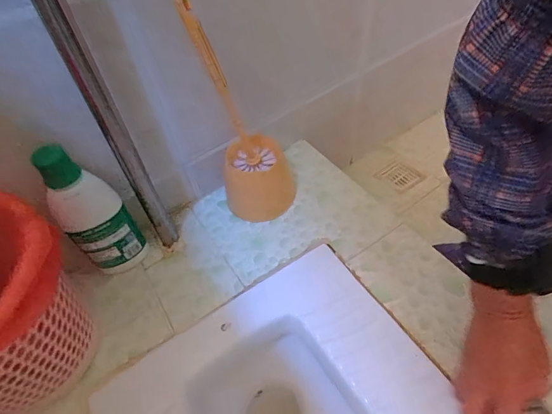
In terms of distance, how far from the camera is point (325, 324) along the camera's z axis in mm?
545

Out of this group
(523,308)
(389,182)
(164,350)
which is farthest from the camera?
(389,182)

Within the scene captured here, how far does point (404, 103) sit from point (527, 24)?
0.734 m

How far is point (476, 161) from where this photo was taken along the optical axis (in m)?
0.332

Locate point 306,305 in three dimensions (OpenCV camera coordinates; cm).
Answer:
(4.8, 15.4, 56.5)

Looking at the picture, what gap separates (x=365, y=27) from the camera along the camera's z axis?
0.722 meters

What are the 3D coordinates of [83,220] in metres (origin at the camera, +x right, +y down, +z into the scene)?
(-0.269, 0.019, 0.503)

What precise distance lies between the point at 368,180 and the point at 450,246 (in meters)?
0.261

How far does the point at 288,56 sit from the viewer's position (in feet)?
2.198

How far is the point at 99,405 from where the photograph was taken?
488 mm

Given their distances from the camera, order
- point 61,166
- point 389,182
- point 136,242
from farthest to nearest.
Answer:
point 389,182, point 136,242, point 61,166

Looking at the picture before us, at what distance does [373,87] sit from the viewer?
85.1 cm

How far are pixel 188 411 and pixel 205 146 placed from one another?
412 mm

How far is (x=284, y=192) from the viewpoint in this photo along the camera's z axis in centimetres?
64.6

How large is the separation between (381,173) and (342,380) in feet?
1.871

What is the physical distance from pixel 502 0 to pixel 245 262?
47.6cm

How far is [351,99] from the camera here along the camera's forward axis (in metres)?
0.849

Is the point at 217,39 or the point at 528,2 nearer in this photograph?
the point at 528,2

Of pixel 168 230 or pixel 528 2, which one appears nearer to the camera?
pixel 528 2

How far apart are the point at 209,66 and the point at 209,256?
0.311m

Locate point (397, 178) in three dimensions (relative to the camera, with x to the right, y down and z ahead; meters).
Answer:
(0.319, -0.076, 0.944)

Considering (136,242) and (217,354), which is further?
(136,242)

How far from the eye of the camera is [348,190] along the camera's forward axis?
0.694m
